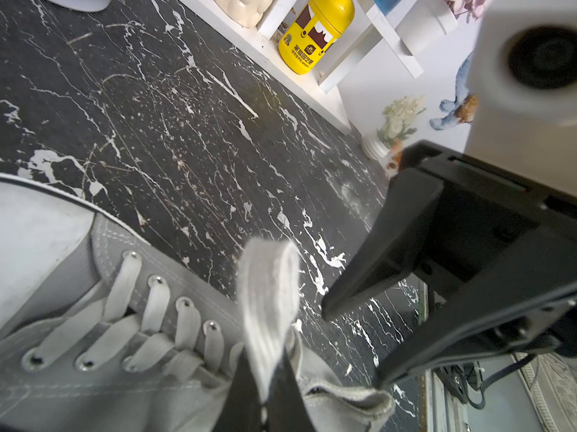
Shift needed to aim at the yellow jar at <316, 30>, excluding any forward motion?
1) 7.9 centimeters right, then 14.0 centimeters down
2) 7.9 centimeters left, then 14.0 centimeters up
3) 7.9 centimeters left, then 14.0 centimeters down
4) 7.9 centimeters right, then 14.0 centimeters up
4

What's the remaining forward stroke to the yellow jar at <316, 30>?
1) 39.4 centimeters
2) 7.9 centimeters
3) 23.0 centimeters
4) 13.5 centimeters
1

